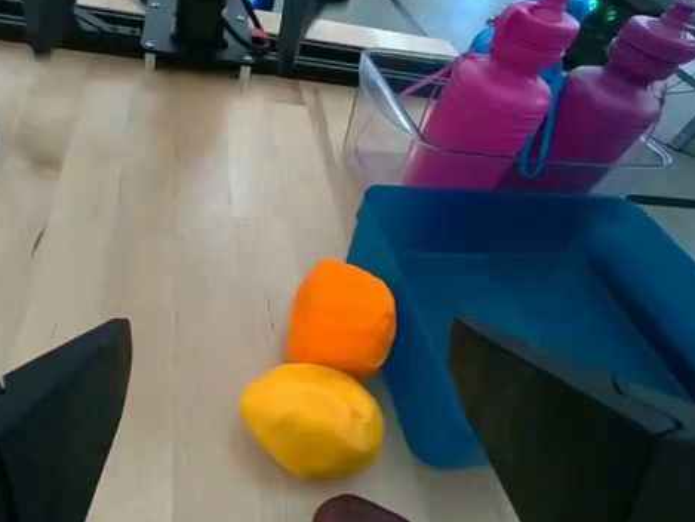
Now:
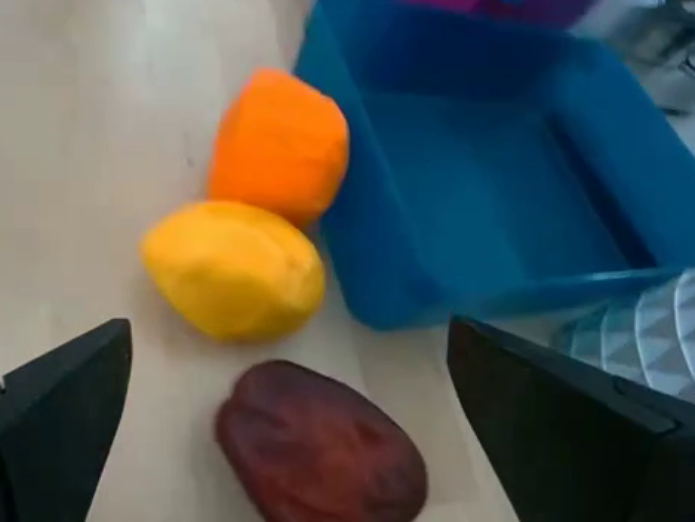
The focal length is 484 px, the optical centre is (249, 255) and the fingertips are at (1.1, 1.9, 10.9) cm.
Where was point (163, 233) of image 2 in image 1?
[254, 391]
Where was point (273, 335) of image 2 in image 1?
[345, 474]
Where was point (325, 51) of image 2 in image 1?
[371, 233]
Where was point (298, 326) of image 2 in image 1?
[365, 467]
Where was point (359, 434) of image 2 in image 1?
out of view
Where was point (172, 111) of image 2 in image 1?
[256, 286]
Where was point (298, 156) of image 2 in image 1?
[355, 328]
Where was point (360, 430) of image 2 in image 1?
out of view
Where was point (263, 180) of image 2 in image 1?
[328, 347]
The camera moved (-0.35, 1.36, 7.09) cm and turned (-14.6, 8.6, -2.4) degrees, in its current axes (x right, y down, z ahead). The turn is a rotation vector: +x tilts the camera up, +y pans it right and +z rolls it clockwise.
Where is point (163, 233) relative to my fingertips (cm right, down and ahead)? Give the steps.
Same point in image 1: (254, 391)
Lens distortion: small
With the camera's turn undone = (254, 391) rotated by (14.6, -8.6, 2.4) degrees = (179, 263)
Disparity in y = 263 − 233 = 30 px
Pixels from centre = 263 − 255 = 8 px
Depth = (focal length × move down − pixels from centre × move ahead) ÷ disparity = (484 × 1.36 − 8 × 7.09) ÷ 30 = (658.24 − 56.72) ÷ 30 = 601.52 ÷ 30 = 20.1 cm
Right of the camera = (x − centre x) × depth ÷ focal length = (163 − 249) × 20.1 ÷ 484 = -3.6 cm
Down from the camera = (y − centre y) × depth ÷ focal length = (233 − 255) × 20.1 ÷ 484 = -0.9 cm
From the fingertips = (right, down, depth) − fingertips = (-3.6, -0.9, 20.1) − (1.1, 1.9, 10.9) = (-4.7, -2.8, 9.2) cm
Is that point where the fingertips would close? no
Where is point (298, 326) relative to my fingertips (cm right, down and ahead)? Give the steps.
Same point in image 1: (365, 467)
Lens distortion: small
With the camera's turn undone = (365, 467) rotated by (14.6, -8.6, 2.4) degrees = (279, 332)
Disparity in x = 279 − 298 = -19 px
Pixels from centre = 279 − 249 = 30 px
Depth = (focal length × move right − pixels from centre × move ahead) ÷ disparity = (484 × (-0.35) − 30 × 7.09) ÷ (-19) = (-169.4 − 212.7) ÷ (-19) = -382.1 ÷ (-19) = 20.1 cm
Right of the camera = (x − centre x) × depth ÷ focal length = (298 − 249) × 20.1 ÷ 484 = 2.0 cm
Down from the camera = (y − centre y) × depth ÷ focal length = (326 − 255) × 20.1 ÷ 484 = 2.9 cm
From the fingertips = (right, down, depth) − fingertips = (2.0, 2.9, 20.1) − (1.1, 1.9, 10.9) = (0.9, 1.0, 9.2) cm
Is that point where the fingertips would close? no
